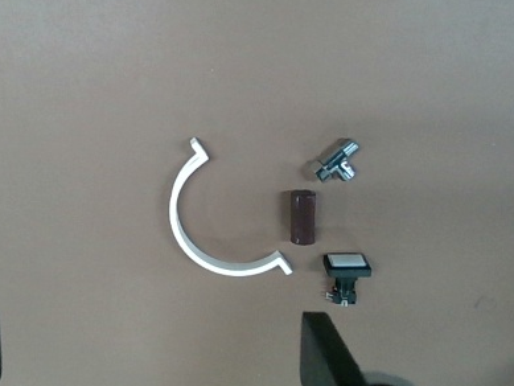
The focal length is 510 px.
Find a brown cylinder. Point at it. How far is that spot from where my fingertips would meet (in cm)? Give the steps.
Where the fingertips would meet: at (150, 340), depth ≈ 16.4 cm
Brown cylinder: at (303, 200), depth ≈ 59.4 cm
Ahead = object depth − fingertip depth = 59.4 − 16.4 = 43.0 cm
Right of the fingertips ≈ 15.0 cm
Down from the fingertips ≈ -0.1 cm
Total distance = √(ahead² + right² + down²) = √(43.0² + 15.0² + (-0.1)²) = 45.5 cm
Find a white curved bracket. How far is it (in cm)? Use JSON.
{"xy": [276, 259], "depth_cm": 61.4}
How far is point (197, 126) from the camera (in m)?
0.611
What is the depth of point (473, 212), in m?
0.616
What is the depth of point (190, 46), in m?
0.595
